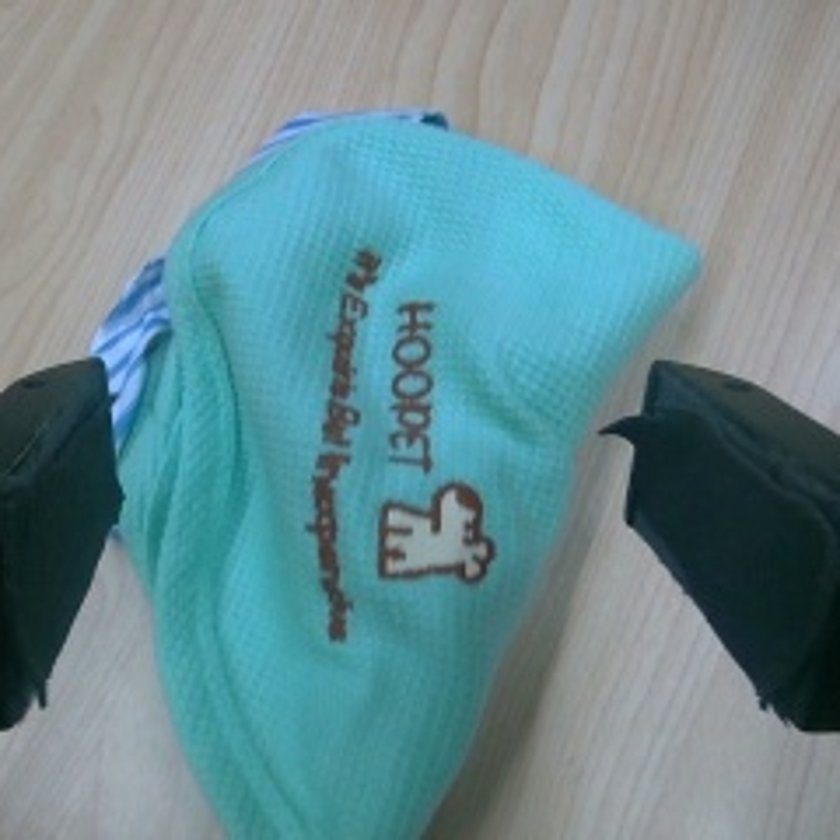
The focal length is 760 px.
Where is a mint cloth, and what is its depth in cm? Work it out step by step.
Position in the image: (418, 295)
Edge pixels: (192, 761), (488, 146)
Apparent size = √((488 − 192)² + (761 − 146)²) = 683 px
Physical size ≈ 16.0 cm
Depth = focal length × physical size ÷ apparent size = 760 × 16.0 ÷ 683 = 17.8 cm
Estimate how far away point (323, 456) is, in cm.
16.2
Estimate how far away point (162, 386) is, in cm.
19.7
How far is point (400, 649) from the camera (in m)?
0.15
